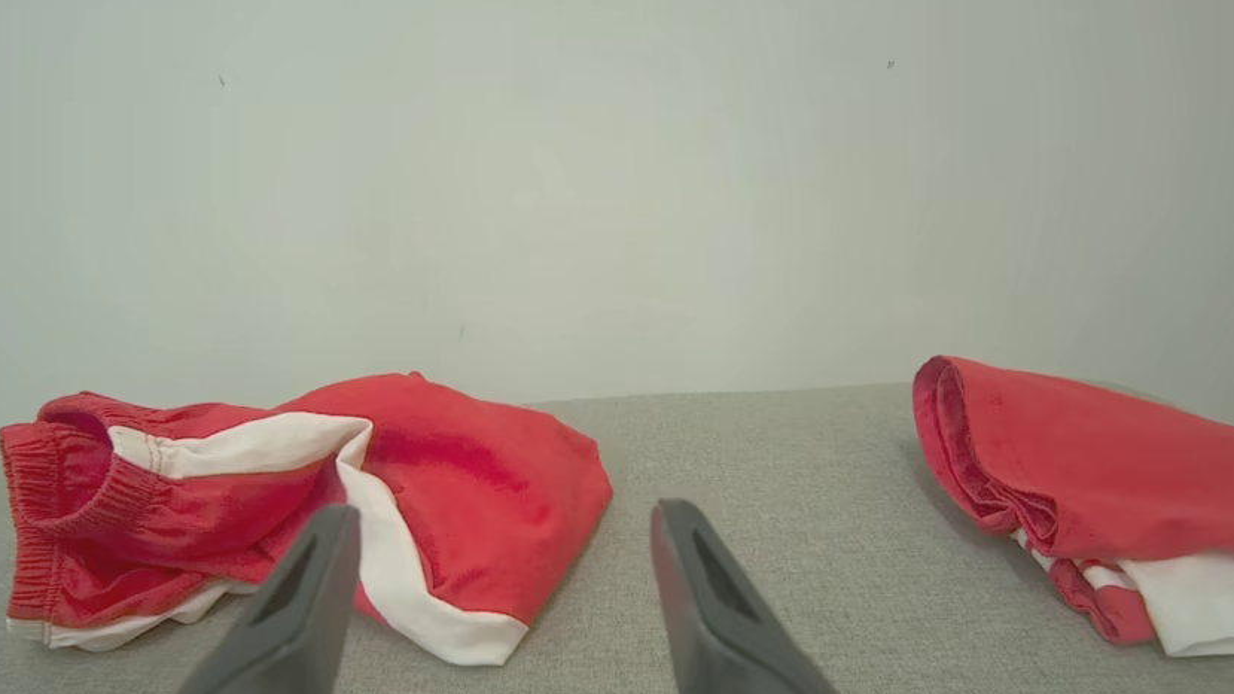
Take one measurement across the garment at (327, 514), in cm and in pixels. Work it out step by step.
Real size ≈ 22.9 cm
Opposite edges: (11, 503), (594, 524)
Size in the image = sqrt((594 - 11)^2 + (524 - 503)^2) = 583 px
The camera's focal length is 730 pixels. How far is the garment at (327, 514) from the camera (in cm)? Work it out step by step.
Distance from the camera = focal length * real size / size in the image = 730 * 22.9 / 583 = 28.7 cm
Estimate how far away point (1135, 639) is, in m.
0.25
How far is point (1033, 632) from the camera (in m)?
0.26
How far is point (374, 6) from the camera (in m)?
0.60
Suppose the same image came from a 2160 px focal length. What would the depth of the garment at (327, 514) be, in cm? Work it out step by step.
Distance from the camera = focal length * real size / size in the image = 2160 * 22.9 / 583 = 84.8 cm
